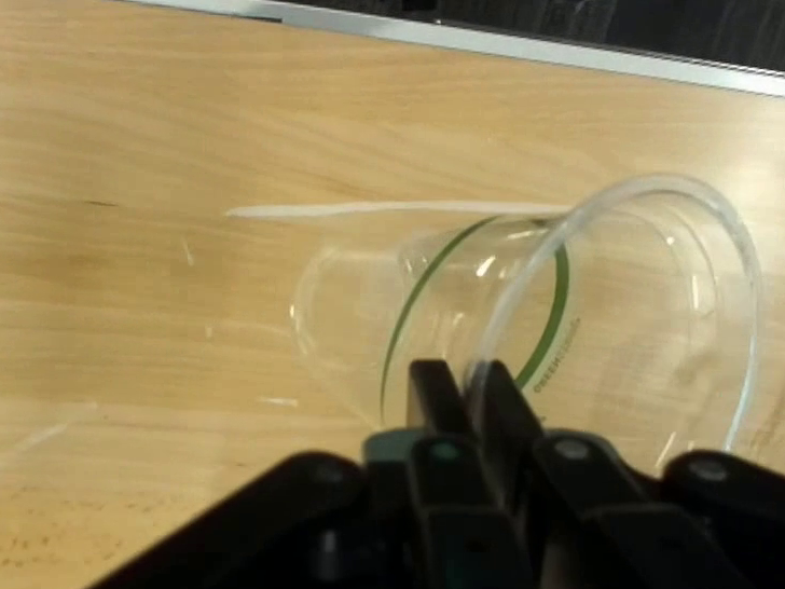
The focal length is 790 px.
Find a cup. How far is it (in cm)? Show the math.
Position in the image: (601, 295)
Endpoints: (308, 366), (759, 311)
Span in pixels = √((759 − 308)² + (366 − 311)²) = 454 px
Real span ≈ 21.0 cm
Depth = focal length × real span ÷ span in pixels = 790 × 21.0 ÷ 454 = 36.5 cm
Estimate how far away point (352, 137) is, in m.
0.319
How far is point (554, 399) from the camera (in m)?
0.372
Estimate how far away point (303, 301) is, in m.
0.340
